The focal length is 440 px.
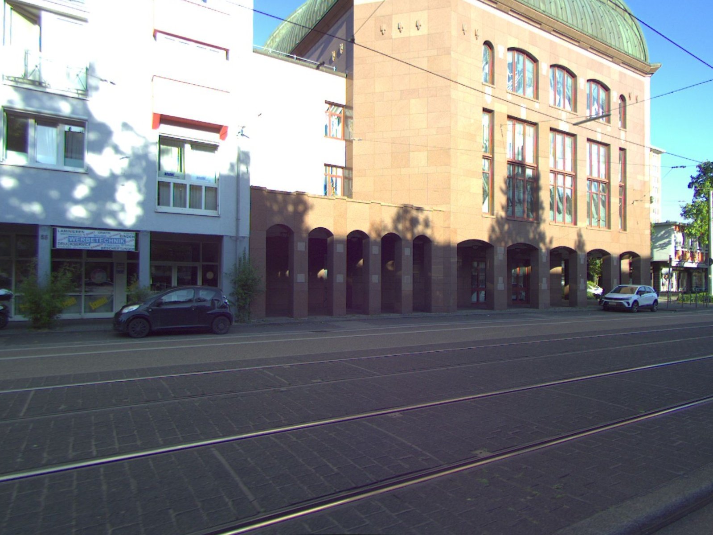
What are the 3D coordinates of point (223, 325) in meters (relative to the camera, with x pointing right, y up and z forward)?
(-4.13, -1.73, 13.52)

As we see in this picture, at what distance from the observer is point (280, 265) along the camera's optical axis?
21723 millimetres

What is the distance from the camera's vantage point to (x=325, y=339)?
1293 centimetres

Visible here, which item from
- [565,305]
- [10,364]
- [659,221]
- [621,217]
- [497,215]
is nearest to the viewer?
[10,364]

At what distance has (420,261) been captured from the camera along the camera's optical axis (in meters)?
24.8

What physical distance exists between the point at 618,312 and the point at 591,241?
18.4 feet

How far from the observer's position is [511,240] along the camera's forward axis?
2439 cm

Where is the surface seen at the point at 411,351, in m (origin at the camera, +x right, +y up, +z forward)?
(1.24, -1.81, 9.90)

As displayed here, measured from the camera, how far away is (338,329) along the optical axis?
53.1ft

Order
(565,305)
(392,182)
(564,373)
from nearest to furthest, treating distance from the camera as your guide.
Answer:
(564,373) < (392,182) < (565,305)

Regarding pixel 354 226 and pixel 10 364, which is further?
pixel 354 226

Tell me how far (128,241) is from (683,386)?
14.9 meters

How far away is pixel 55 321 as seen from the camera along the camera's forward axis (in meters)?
13.0

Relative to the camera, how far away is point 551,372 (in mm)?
7467

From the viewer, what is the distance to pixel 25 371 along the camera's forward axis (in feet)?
27.9

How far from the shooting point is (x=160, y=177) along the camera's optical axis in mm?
15183

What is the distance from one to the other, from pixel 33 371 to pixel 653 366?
1180cm

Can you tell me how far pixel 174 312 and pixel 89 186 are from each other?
497 centimetres

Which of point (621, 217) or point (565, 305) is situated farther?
point (621, 217)

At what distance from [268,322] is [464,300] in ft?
45.6

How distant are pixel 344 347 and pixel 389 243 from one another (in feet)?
43.0

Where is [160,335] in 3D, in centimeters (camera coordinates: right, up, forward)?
(-572, -190, 1265)
